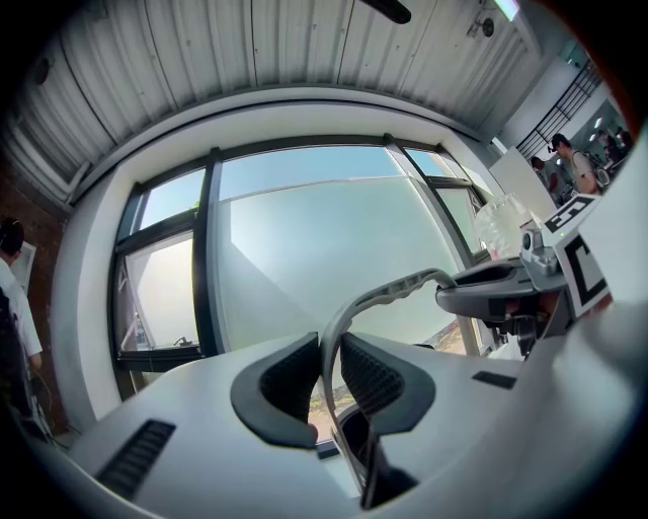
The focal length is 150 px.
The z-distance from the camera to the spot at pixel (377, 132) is 126.0 centimetres.
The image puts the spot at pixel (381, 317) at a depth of 78.6 centimetres.
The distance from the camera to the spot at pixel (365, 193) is 107.0 centimetres.
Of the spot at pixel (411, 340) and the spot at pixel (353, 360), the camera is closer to the spot at pixel (353, 360).
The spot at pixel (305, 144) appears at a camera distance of 115.8 centimetres.
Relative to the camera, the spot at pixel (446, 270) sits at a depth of 95.0 centimetres.
